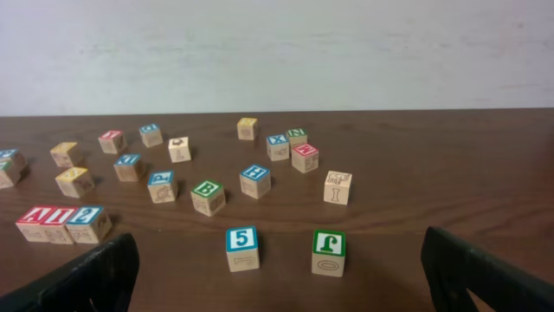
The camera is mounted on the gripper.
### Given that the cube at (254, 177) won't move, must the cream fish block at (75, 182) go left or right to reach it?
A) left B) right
B) right

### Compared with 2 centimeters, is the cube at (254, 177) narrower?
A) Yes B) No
B) No

